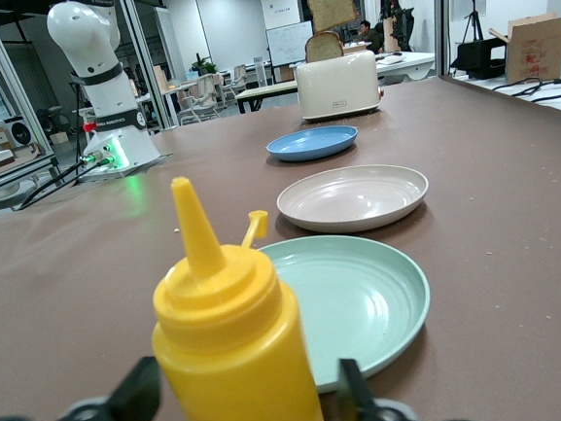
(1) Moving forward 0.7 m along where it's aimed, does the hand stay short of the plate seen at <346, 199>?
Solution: No.
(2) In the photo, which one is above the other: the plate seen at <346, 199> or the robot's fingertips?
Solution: The plate seen at <346, 199>.
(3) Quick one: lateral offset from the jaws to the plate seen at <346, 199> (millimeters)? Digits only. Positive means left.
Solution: -109
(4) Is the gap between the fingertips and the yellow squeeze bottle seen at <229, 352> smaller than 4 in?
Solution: Yes.
